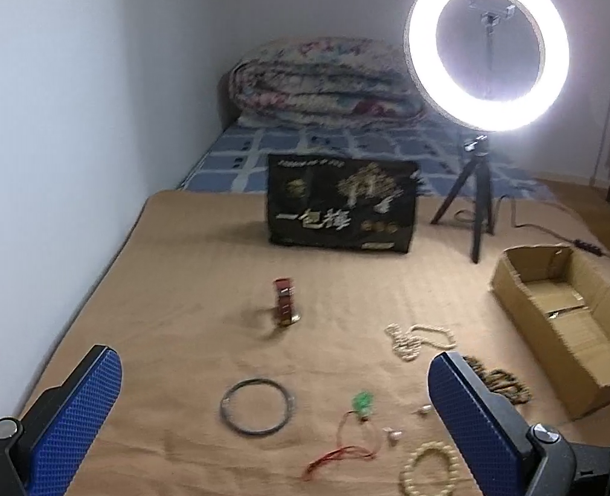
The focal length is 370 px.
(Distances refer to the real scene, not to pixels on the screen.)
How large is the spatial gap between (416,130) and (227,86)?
73.7cm

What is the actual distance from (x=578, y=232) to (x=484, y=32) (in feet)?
1.648

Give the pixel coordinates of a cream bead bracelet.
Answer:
(427, 476)

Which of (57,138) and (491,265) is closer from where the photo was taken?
(57,138)

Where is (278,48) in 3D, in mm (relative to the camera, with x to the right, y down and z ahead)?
(-79, -690, 1158)

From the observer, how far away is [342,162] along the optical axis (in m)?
0.547

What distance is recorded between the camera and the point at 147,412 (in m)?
0.329

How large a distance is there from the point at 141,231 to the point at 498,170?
0.992 metres

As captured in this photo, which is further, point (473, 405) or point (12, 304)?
point (12, 304)

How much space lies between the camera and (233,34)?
1354 mm

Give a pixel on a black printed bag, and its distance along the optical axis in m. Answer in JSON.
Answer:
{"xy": [342, 202], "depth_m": 0.572}

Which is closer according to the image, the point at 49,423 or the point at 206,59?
the point at 49,423

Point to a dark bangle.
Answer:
(256,405)

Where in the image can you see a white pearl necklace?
[418,339]

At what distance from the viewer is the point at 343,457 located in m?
0.303

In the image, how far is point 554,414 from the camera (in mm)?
319

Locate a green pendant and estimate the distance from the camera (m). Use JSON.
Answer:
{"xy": [351, 429], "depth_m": 0.329}

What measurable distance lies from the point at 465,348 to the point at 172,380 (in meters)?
0.344

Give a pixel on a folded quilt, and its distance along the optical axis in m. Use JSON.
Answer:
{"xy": [318, 84], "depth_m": 1.209}

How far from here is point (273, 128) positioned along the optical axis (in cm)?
127.5

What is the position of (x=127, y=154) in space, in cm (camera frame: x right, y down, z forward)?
(-31.7, -17.0, 60.1)

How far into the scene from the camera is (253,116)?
1257mm

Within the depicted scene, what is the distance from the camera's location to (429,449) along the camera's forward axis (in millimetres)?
305
